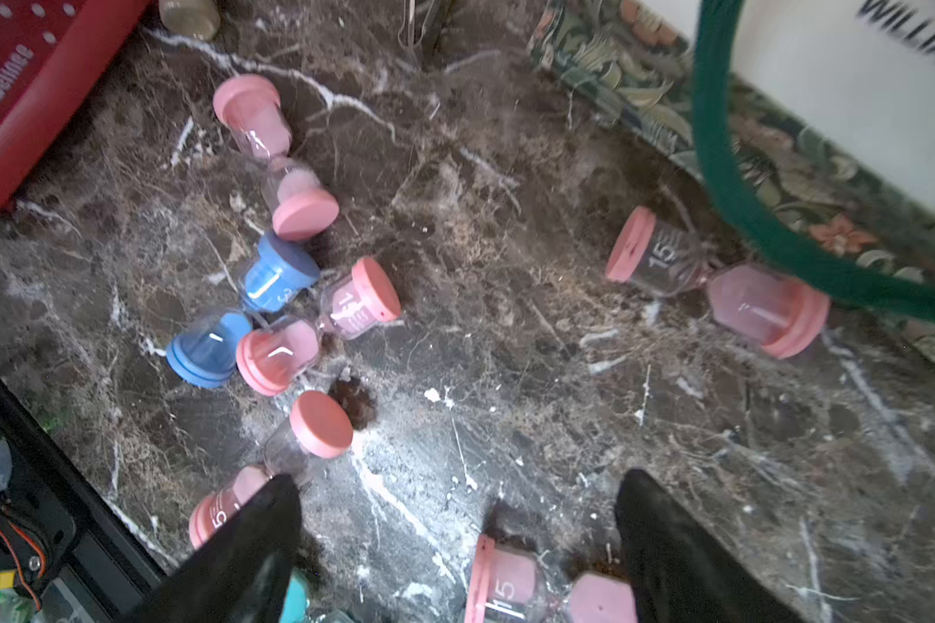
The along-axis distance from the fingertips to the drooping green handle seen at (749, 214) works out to 92 mm.
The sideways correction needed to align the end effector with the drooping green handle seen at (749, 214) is 118 mm to the right.
